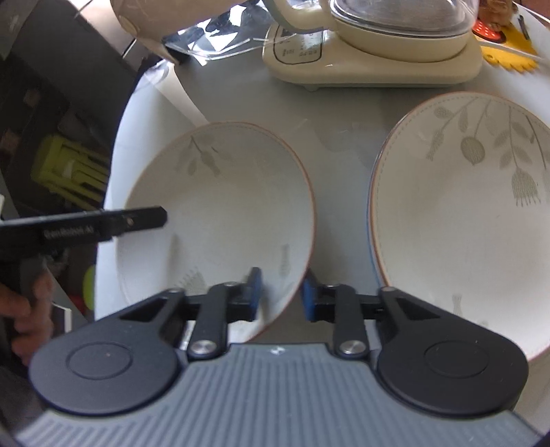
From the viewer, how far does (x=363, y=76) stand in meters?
0.189

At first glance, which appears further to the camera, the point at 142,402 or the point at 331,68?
the point at 331,68

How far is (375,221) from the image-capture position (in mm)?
131

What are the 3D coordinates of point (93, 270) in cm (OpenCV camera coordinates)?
(-97.9, 30.9, 107.0)

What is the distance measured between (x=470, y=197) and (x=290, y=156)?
0.128 meters

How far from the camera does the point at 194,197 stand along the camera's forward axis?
0.742 feet

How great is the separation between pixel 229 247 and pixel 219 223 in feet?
0.077

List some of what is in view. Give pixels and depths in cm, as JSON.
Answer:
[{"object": "matching plate", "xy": [463, 224], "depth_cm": 13.5}]

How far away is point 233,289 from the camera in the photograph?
0.095 meters

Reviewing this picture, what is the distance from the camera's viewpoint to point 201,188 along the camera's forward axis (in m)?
0.225

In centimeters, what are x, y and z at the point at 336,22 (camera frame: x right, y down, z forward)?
(5.3, -17.0, 17.9)

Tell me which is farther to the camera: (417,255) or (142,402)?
(417,255)

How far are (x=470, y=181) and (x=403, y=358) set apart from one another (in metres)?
0.153

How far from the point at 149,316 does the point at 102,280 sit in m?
0.297

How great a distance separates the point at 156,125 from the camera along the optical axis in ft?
1.009

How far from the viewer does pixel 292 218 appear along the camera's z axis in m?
0.164

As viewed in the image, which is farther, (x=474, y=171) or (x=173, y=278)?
(x=173, y=278)

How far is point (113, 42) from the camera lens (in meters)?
0.762
